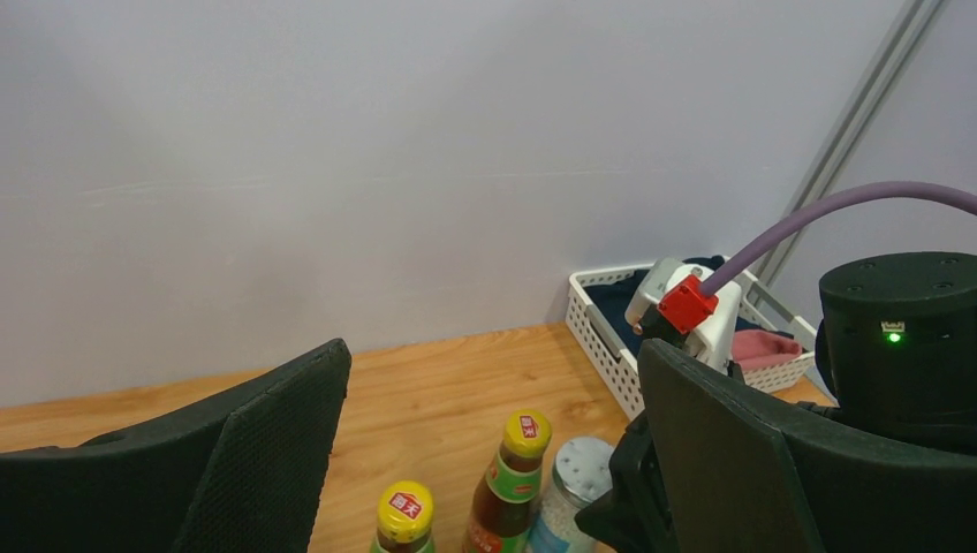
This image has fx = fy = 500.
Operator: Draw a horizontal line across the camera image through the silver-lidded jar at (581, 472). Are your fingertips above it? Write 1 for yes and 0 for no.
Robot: 1
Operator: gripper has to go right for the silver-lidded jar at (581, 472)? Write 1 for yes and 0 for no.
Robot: 1
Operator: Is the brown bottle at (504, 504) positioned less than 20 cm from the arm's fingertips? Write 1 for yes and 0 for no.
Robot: 0
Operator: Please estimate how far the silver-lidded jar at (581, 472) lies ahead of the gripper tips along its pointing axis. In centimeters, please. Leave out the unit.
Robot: 4.6
